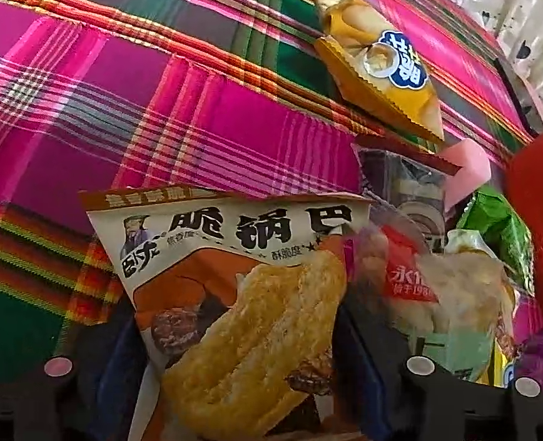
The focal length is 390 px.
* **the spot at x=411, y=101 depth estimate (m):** 0.202
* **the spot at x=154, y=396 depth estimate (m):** 0.084
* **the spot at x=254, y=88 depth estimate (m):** 0.195
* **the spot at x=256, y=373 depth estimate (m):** 0.080
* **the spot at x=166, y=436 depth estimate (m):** 0.080
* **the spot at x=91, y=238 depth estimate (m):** 0.125
